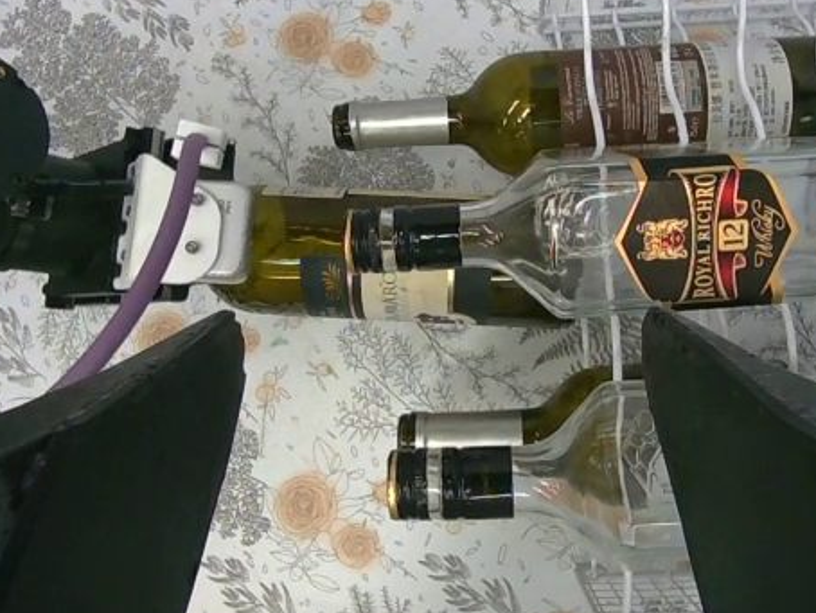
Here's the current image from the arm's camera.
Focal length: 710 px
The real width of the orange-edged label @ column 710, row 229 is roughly sixty-eight millimetres.
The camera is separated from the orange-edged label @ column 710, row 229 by two hundred seventy-five millimetres.
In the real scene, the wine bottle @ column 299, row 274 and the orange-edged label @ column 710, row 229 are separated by one hundred ninety-eight millimetres, point to point.
